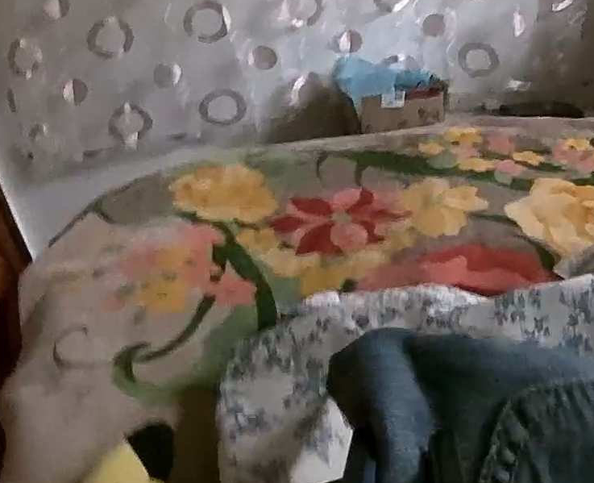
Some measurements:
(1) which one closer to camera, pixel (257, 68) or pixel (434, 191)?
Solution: pixel (434, 191)
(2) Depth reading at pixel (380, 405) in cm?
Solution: 12.1 centimeters
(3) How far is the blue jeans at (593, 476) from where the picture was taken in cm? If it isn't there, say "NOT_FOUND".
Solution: 10.5 centimeters
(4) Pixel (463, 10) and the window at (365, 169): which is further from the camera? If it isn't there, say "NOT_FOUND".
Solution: NOT_FOUND
